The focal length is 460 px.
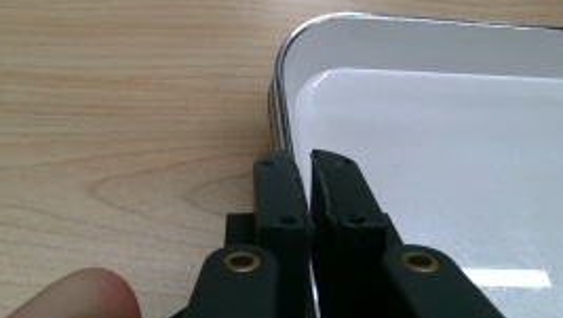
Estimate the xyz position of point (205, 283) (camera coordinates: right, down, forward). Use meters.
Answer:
(-0.011, 0.018, 0.066)

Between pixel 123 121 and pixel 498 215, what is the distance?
125 millimetres

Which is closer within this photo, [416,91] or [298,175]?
[298,175]

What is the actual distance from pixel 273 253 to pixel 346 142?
0.09 m

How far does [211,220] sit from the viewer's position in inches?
5.32

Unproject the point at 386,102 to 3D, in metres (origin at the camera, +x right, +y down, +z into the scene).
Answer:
(0.038, -0.021, 0.170)

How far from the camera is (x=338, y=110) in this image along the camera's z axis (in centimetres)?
16.4

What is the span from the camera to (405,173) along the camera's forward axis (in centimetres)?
15.4

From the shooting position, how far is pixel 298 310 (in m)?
0.08

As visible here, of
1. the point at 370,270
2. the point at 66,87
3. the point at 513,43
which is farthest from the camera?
the point at 513,43

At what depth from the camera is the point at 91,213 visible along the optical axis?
129mm

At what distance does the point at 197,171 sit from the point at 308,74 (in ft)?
0.18

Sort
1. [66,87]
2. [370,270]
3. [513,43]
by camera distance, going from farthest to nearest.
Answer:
[513,43], [66,87], [370,270]

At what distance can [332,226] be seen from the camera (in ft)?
0.26

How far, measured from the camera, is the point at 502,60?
180mm

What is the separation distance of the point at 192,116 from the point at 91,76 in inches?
1.51

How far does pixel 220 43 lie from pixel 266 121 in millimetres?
40

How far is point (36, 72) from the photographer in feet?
0.50

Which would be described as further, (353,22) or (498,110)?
(498,110)

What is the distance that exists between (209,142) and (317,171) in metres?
0.06

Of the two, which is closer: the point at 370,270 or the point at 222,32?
the point at 370,270

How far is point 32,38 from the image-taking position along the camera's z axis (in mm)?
160

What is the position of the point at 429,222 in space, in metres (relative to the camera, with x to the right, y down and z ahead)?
(0.045, 0.019, 0.142)
